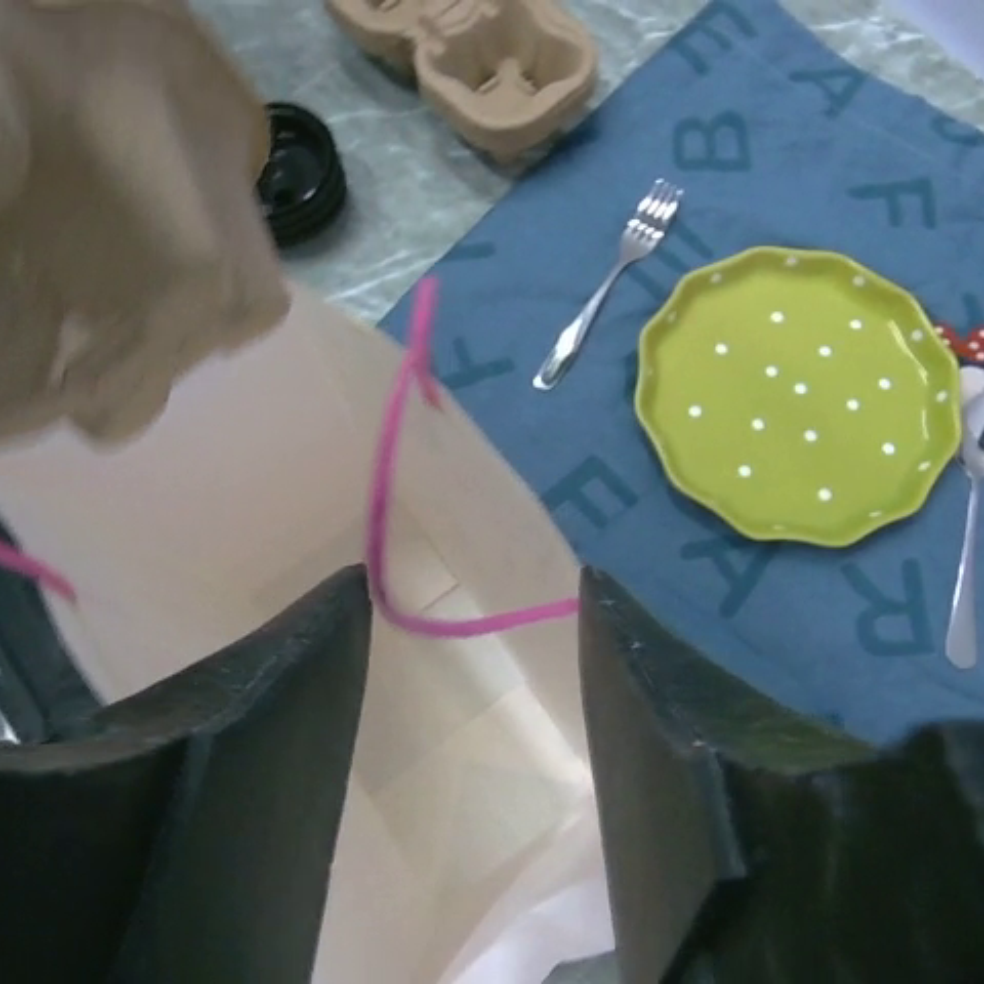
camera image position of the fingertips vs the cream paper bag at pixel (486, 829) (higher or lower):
Higher.
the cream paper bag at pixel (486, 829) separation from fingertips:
0.338m.
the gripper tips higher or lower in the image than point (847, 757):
Higher.
